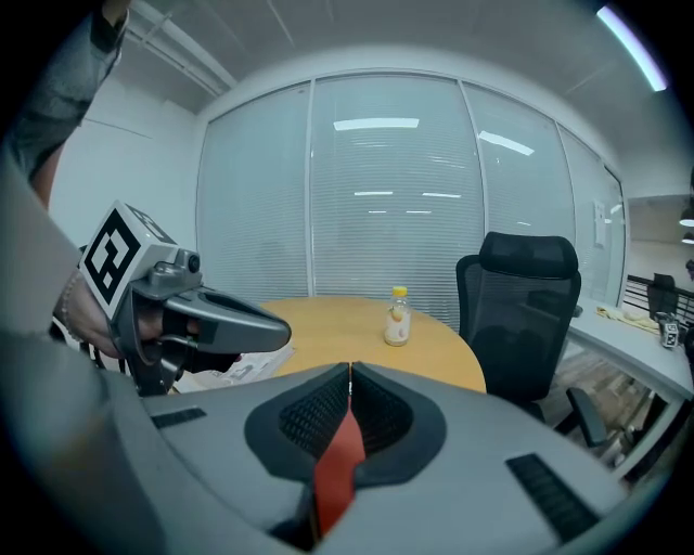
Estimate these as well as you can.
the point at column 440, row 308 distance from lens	95.9 cm
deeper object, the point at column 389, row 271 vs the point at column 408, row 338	The point at column 389, row 271
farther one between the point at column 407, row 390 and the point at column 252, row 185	The point at column 252, row 185
